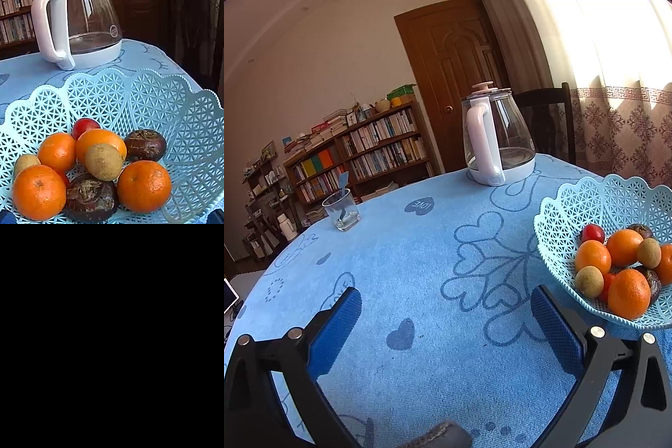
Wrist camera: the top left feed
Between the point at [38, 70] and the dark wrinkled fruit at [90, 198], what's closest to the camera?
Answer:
the dark wrinkled fruit at [90, 198]
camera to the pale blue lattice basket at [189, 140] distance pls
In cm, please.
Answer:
21.2 centimeters
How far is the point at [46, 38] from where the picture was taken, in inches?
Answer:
14.8 inches
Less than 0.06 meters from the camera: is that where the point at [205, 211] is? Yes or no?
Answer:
no
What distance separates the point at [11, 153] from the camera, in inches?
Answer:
8.0 inches
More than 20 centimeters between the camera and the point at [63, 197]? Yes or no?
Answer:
no
